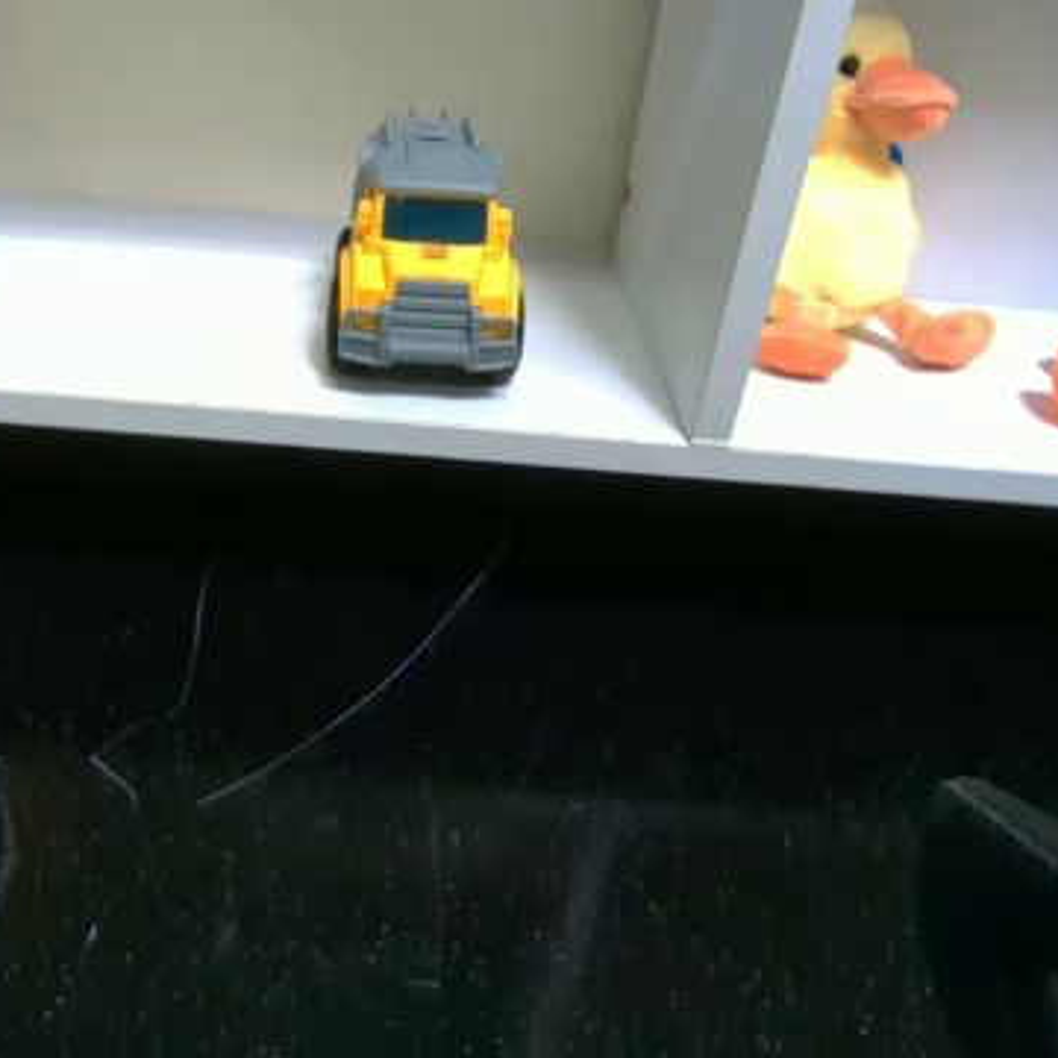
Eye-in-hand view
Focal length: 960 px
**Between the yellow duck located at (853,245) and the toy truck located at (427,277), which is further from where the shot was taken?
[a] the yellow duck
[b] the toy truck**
[a] the yellow duck

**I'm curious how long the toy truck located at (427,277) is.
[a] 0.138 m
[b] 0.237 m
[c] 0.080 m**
[c] 0.080 m

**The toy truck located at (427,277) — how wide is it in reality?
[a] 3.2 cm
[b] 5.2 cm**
[b] 5.2 cm

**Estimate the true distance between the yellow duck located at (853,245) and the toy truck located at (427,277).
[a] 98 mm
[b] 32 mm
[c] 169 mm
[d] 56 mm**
[c] 169 mm

